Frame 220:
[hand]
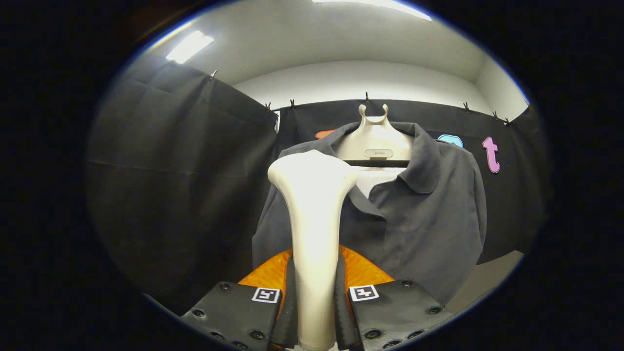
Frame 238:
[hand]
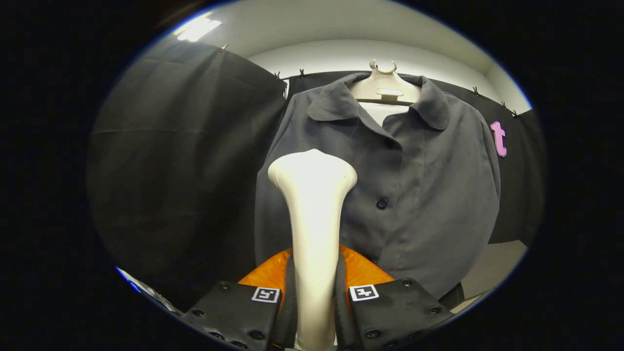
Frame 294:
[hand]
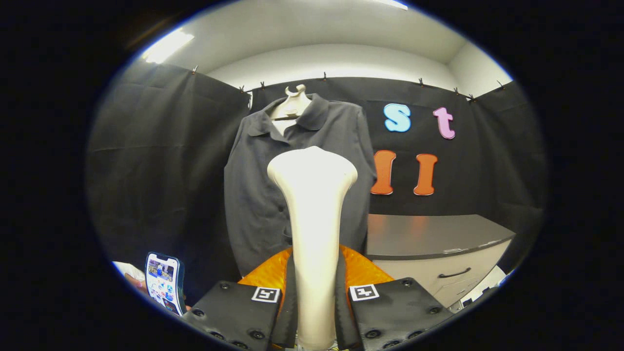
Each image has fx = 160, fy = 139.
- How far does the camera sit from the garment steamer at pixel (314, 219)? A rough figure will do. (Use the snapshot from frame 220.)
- 5 in.
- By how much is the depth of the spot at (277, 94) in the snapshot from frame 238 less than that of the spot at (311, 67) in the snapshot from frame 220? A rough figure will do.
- 14 in.
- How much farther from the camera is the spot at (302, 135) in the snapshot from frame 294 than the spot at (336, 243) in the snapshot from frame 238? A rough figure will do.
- 12 in.
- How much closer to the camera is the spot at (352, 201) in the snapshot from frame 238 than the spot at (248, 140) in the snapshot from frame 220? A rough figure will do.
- 29 in.
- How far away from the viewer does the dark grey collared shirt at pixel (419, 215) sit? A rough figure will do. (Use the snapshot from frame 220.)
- 8 in.
